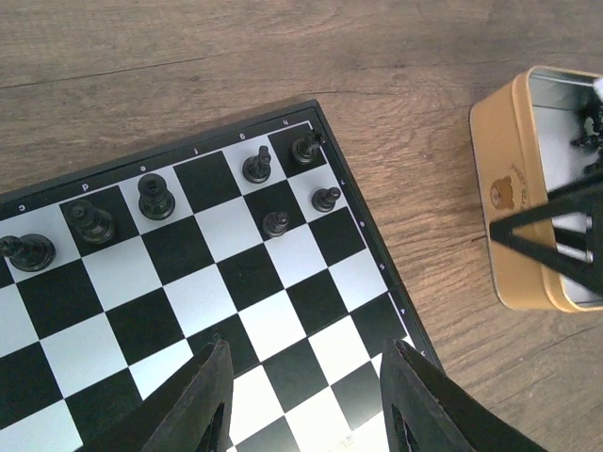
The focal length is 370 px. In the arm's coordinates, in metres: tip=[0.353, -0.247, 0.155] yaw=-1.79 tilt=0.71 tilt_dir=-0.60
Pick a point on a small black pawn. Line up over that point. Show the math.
Small black pawn: pixel (256, 167)
Going straight down, the gripper lands at: (239, 334)
Gap right in the picture ≈ 0.004 m
Gap up in the picture ≈ 0.096 m
Picture right, in the arm's axes = (cos(yaw), sin(yaw)) = (cos(-1.79), sin(-1.79)) = (-0.217, -0.976)
Picture up, in the arm's axes = (-sin(yaw), cos(yaw)) = (0.976, -0.217)
Move = gap right × picture right + gap up × picture up = 0.004 × (-0.217, -0.976) + 0.096 × (0.976, -0.217) = (0.093, -0.025) m
Target = tip + move = (0.353, -0.247) + (0.093, -0.025) = (0.446, -0.272) m
Distance to move = √(0.093² + (-0.025)²) = 0.096 m
Lined up to begin with (within 0.02 m)? 0.096 ≥ 0.02, so no
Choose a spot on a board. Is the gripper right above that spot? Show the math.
Board: pixel (99, 325)
Going straight down, the gripper lands at: (239, 334)
Gap right in the picture ≈ -0.074 m
Gap up in the picture ≈ 0.006 m
Picture right, in the arm's axes = (cos(yaw), sin(yaw)) = (cos(-1.79), sin(-1.79)) = (-0.217, -0.976)
Picture up, in the arm's axes = (-sin(yaw), cos(yaw)) = (0.976, -0.217)
Move = gap right × picture right + gap up × picture up = -0.074 × (-0.217, -0.976) + 0.006 × (0.976, -0.217) = (0.022, 0.071) m
Target = tip + move = (0.353, -0.247) + (0.022, 0.071) = (0.375, -0.176) m
Distance to move = √(0.022² + 0.071²) = 0.074 m
Lined up (within 0.02 m)? 0.074 ≥ 0.02, so no
